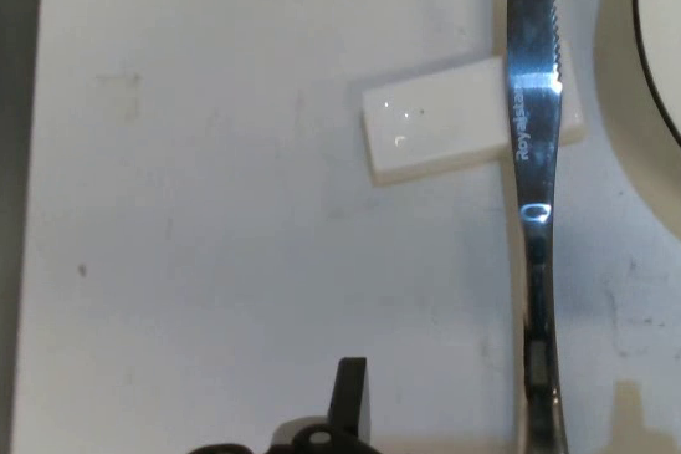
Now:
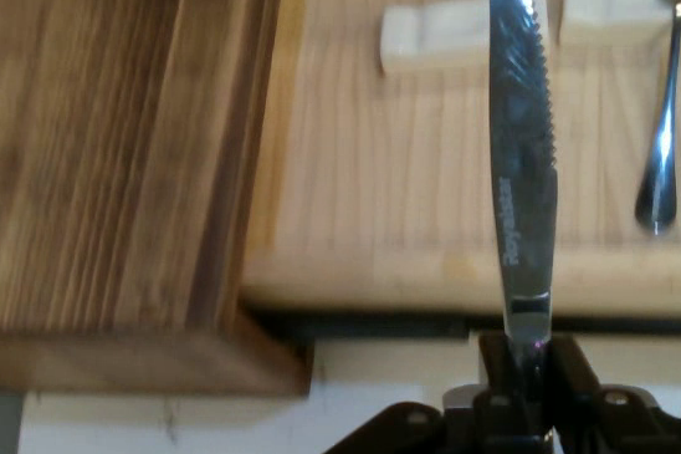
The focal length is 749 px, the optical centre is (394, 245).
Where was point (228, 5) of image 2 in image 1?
out of view
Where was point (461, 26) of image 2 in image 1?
out of view
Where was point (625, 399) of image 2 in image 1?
on the gripper
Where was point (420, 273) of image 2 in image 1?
out of view
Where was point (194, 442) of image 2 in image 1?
out of view
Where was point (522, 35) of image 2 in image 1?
moved
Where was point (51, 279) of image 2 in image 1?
out of view
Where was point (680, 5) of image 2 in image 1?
out of view
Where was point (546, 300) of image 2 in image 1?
moved
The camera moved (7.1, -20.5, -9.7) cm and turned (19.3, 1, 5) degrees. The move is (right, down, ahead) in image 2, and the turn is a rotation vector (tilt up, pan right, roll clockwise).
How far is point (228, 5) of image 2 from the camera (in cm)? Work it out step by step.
In image 1: out of view, so can't triangulate
Estimated depth ≈ 38.7 cm
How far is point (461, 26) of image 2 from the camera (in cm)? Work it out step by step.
In image 1: out of view, so can't triangulate
Estimated depth ≈ 46.5 cm
